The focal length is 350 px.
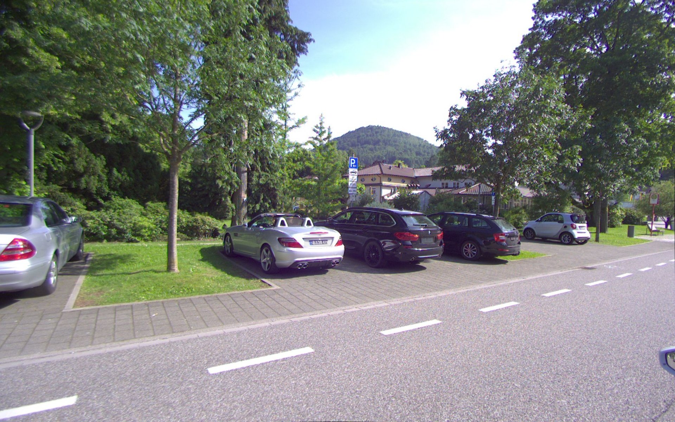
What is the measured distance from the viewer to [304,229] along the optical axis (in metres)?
7.52

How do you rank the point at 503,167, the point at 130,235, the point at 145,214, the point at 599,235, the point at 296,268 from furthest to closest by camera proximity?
the point at 599,235 → the point at 145,214 → the point at 130,235 → the point at 503,167 → the point at 296,268

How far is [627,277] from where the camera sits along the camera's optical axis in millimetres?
8598

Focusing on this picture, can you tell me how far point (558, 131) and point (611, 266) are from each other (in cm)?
436

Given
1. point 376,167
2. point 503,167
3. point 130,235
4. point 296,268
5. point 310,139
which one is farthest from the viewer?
point 376,167

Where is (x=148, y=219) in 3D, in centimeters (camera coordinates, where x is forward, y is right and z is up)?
(1606, -891, -27)

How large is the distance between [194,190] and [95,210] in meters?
4.97

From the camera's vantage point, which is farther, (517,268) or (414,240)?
(517,268)

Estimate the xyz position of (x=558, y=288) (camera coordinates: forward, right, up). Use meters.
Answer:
(7.16, 4.52, -1.50)

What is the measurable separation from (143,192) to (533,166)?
63.4 feet

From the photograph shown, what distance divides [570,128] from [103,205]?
768 inches

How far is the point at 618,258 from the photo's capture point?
490 inches

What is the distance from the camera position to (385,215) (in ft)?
30.5

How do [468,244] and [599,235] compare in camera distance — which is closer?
[468,244]

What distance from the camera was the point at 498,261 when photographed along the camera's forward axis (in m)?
10.5

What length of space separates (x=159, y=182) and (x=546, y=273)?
20.7m

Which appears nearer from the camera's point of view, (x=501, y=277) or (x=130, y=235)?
(x=501, y=277)

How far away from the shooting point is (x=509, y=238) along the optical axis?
35.0 ft

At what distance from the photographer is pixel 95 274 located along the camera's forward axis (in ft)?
21.8

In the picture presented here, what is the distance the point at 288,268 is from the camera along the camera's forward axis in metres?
7.97

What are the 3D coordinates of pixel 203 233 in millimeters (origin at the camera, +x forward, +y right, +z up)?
(20149, -7944, -1107)

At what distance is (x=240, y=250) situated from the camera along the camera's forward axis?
8.80 metres

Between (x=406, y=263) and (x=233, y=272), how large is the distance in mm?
4607
